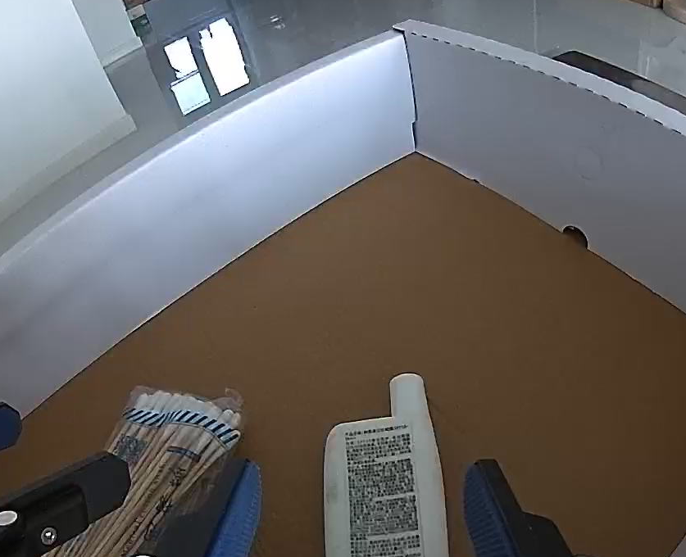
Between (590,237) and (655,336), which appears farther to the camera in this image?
(590,237)

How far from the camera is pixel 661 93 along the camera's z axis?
0.379 metres

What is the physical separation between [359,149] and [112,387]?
0.212m

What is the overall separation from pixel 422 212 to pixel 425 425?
0.148 meters

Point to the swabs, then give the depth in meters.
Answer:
[170,461], 0.191 meters

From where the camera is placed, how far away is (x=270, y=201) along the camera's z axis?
0.997 ft

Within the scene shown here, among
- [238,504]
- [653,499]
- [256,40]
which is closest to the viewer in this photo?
[238,504]

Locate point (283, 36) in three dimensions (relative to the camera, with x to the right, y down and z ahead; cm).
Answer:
(-28.9, -119.0, 224.9)

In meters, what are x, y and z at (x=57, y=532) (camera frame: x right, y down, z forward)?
(-0.074, 0.062, 0.101)

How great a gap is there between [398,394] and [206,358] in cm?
11.1

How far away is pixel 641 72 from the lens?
1511 mm

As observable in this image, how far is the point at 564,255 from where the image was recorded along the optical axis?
258mm

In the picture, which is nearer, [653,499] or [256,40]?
[653,499]

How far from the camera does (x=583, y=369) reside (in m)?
0.211

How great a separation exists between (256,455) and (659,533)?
0.181 meters

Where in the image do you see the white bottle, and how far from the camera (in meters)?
[387, 510], 0.174 meters

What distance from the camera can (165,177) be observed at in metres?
0.252

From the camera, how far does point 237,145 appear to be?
0.269m

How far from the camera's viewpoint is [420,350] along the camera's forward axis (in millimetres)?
239
